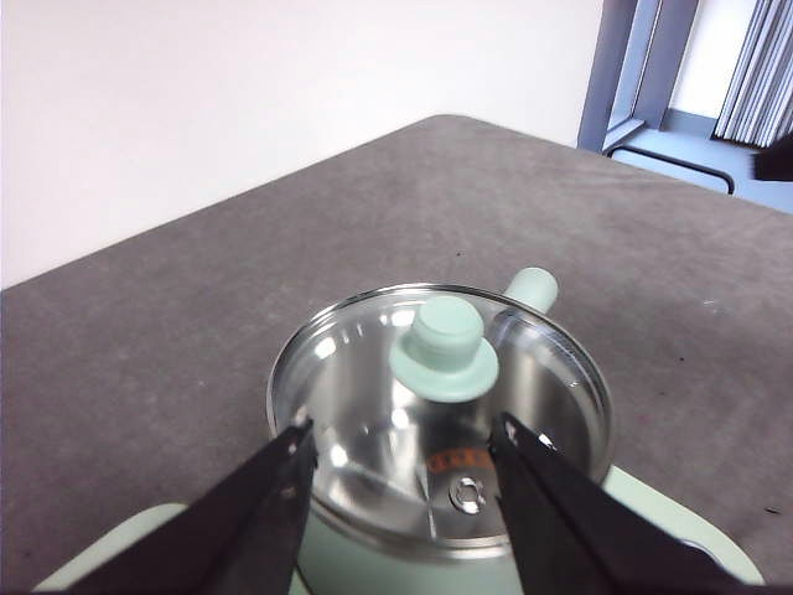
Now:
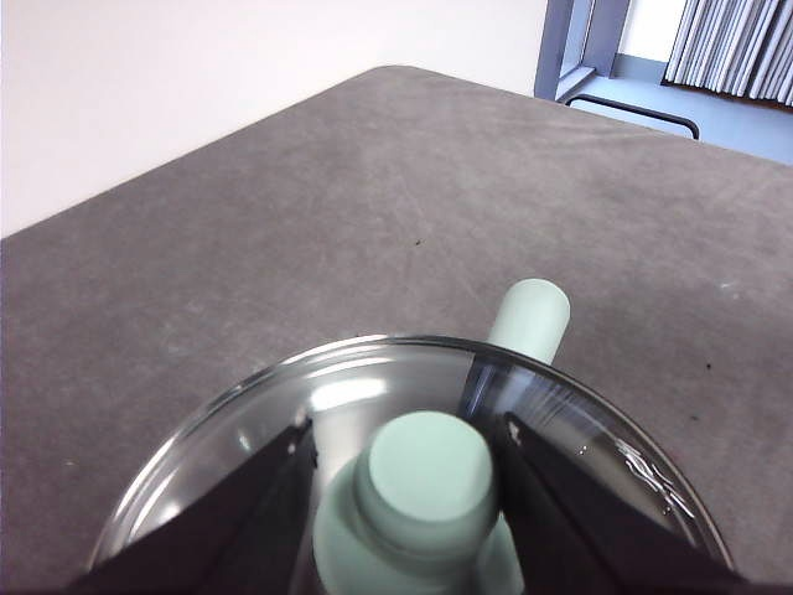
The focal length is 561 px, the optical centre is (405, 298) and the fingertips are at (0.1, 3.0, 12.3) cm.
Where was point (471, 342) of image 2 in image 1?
[484, 291]
